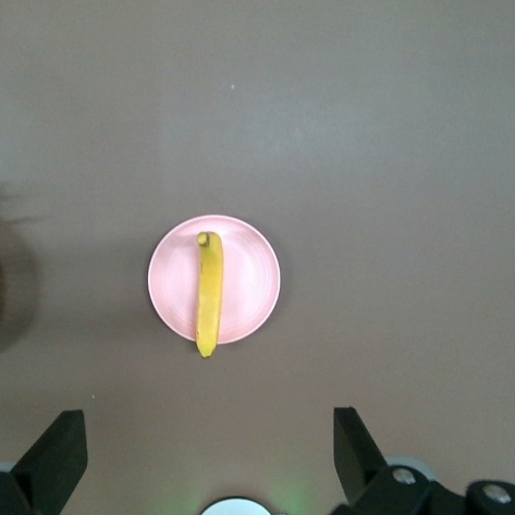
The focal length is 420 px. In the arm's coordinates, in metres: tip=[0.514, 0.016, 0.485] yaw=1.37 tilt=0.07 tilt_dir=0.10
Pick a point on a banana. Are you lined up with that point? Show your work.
Banana: pixel (209, 240)
Where the gripper would land: (220, 249)
Gap right in the image ≈ -0.016 m
Gap up in the image ≈ 0.016 m
Image right, in the arm's axes = (cos(yaw), sin(yaw)) = (cos(1.37), sin(1.37)) = (0.199, 0.980)
Image up, in the arm's axes = (-sin(yaw), cos(yaw)) = (-0.980, 0.199)
Move = gap right × image right + gap up × image up = -0.016 × (0.199, 0.980) + 0.016 × (-0.980, 0.199) = (-0.019, -0.012) m
Goal = tip + move = (0.514, 0.016) + (-0.019, -0.012) = (0.495, 0.004) m
Length of the move = √((-0.019)² + (-0.012)²) = 0.022 m
Lined up (within 0.02 m)? 0.022 ≥ 0.02, so no
